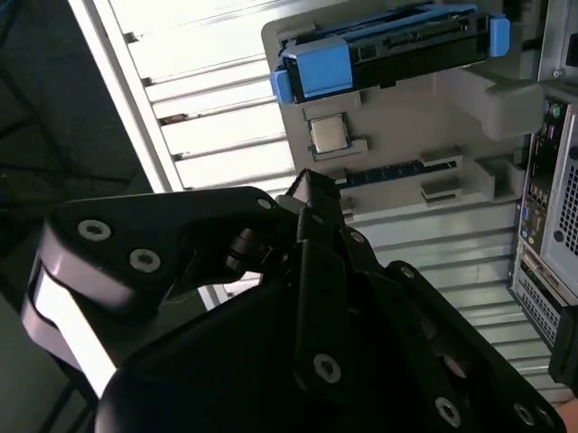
[request] Please estimate how far the point at (65, 393) lies from the point at (135, 181). [centimetres]
[reply] 121 centimeters.
[request] From this vantage point, how far off is the point at (65, 393), in centimetres?
[reply] 173 centimeters.
[request] Is distance camera to the point at (229, 373) smaller than 10 centimeters?
[reply] Yes.
[request] Could you tell me how far apart the point at (41, 96) and the point at (565, 323) really are, in centimetres?
[reply] 144 centimeters.
